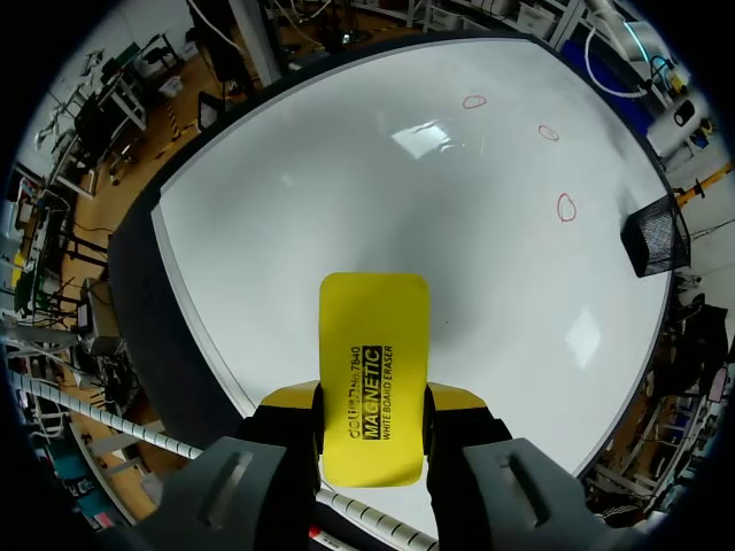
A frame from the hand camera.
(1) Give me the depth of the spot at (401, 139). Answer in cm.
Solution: 19.7 cm.
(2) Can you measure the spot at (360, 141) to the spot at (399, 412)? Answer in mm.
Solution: 213 mm.
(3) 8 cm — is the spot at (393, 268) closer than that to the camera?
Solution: No.
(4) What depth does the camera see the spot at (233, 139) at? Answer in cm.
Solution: 20.3 cm.
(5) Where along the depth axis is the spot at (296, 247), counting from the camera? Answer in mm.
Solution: 180 mm.
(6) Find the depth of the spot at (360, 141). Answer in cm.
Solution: 19.7 cm.
